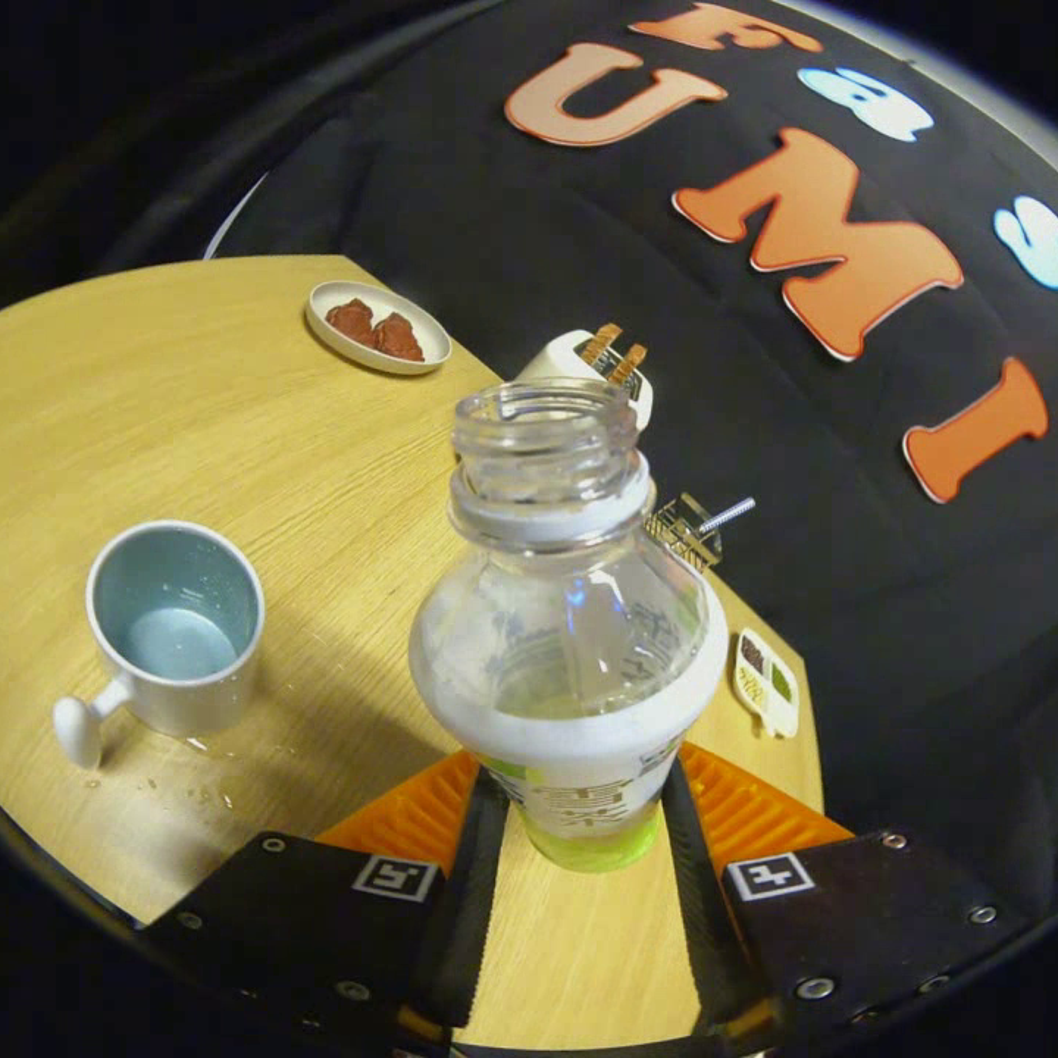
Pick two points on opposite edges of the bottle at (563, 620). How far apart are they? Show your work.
Real size ≈ 5.6 cm
Endpoints: (430, 593), (726, 654)
Size in pixels = √((726 - 430)² + (654 - 593)²) = 302 px
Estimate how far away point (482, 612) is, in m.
0.079
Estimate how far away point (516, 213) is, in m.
0.549
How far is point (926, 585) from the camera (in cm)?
67.4
